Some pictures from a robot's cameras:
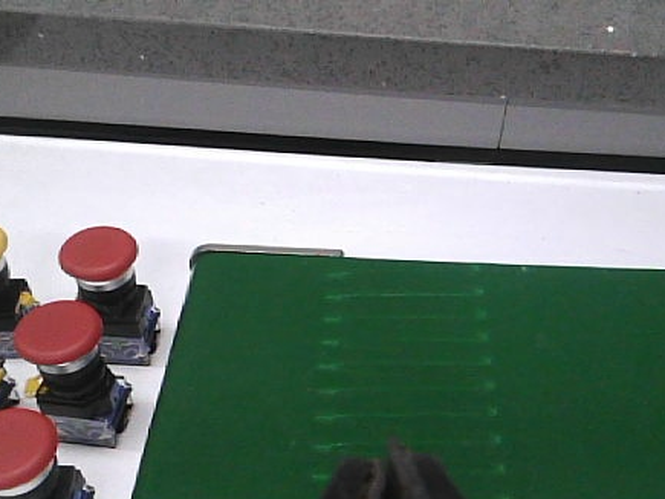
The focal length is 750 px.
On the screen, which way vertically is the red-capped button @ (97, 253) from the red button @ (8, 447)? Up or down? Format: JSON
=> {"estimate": "up"}
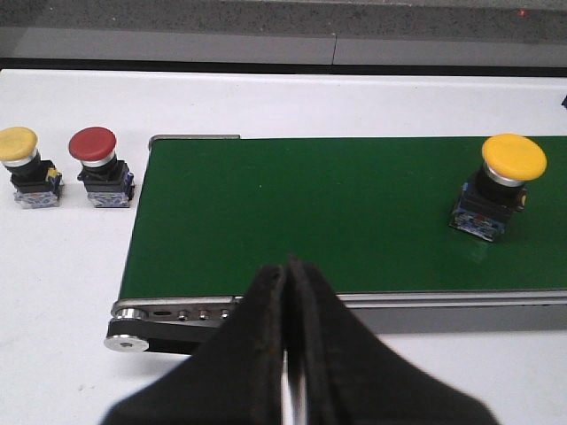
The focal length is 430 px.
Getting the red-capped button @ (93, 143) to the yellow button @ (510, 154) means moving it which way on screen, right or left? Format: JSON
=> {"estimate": "right"}
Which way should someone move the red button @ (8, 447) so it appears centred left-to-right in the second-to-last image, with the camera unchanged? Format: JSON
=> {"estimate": "right"}
